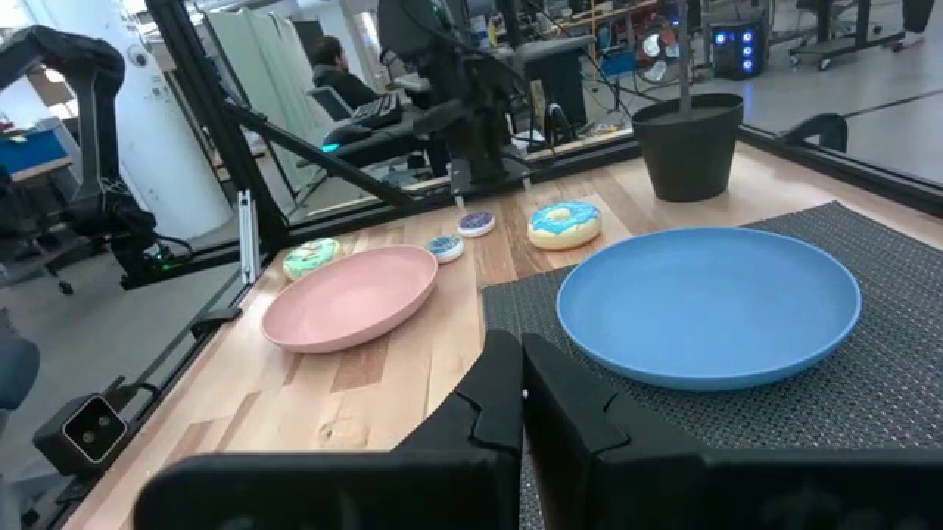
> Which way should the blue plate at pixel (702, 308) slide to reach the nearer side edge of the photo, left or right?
Right
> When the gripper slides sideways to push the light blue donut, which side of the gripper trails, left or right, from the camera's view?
Left
